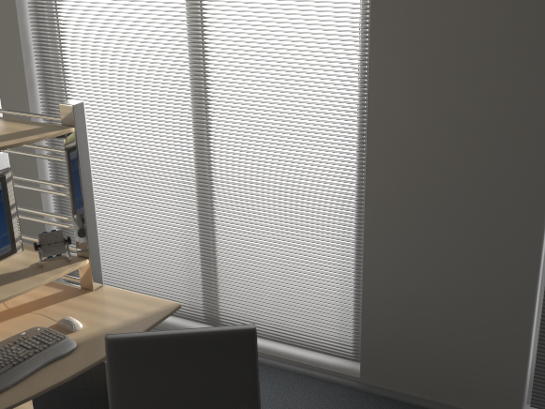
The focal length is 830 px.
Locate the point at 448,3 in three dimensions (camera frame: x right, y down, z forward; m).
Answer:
(0.71, -0.81, 3.38)

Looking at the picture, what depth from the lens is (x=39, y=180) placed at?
3.61 m

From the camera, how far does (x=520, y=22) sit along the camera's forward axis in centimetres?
327

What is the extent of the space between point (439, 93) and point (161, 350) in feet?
5.44

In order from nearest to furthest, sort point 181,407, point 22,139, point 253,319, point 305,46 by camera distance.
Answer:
point 181,407
point 22,139
point 305,46
point 253,319

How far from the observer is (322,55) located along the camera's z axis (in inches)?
149

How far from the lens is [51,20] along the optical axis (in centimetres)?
444

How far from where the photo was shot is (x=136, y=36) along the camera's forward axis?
424 centimetres

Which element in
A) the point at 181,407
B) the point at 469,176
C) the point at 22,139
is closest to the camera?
the point at 181,407

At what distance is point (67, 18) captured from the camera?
4547 millimetres

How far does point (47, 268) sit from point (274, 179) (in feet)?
3.95

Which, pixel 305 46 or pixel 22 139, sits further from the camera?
pixel 305 46

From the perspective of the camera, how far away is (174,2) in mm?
4060

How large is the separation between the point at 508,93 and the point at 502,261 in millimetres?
740

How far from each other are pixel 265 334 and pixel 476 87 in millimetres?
1792

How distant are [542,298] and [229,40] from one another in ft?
6.16

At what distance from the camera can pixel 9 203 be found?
3.45 meters

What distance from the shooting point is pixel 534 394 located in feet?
12.6

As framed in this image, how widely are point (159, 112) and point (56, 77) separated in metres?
0.76

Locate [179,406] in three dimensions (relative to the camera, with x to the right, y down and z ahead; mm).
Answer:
(-297, 647, 2644)

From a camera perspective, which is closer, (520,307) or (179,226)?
(520,307)

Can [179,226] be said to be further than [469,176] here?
Yes

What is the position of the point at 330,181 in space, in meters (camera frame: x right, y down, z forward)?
(0.28, -0.11, 3.99)
